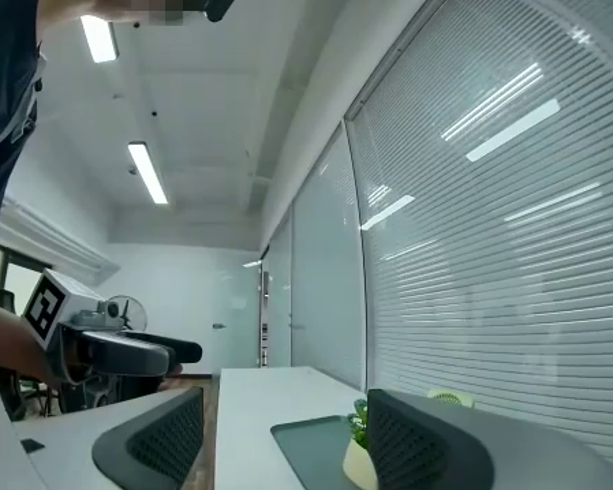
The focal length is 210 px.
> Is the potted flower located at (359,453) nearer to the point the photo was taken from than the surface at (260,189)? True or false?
True.
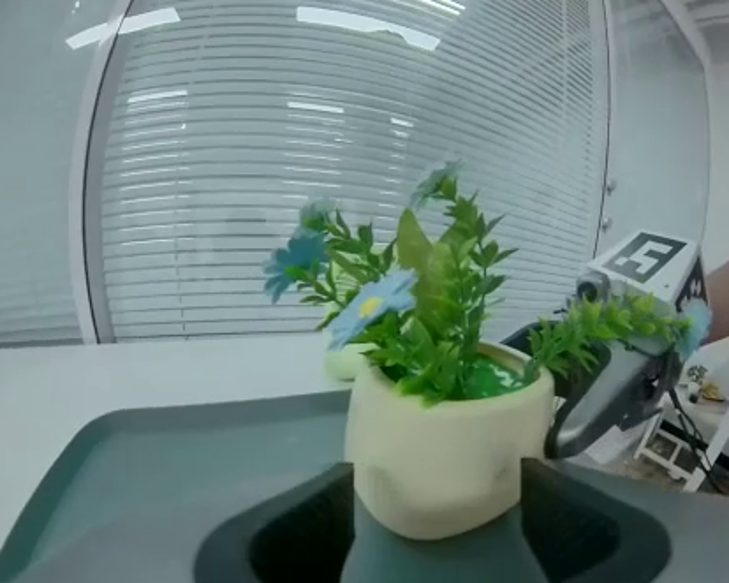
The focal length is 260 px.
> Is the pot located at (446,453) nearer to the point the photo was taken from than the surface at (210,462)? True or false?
True.
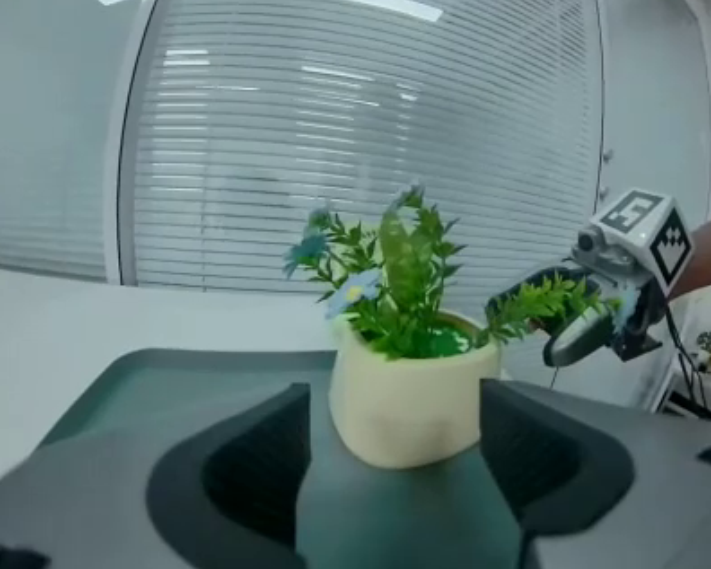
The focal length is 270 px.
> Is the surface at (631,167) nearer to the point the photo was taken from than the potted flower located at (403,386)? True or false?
False.
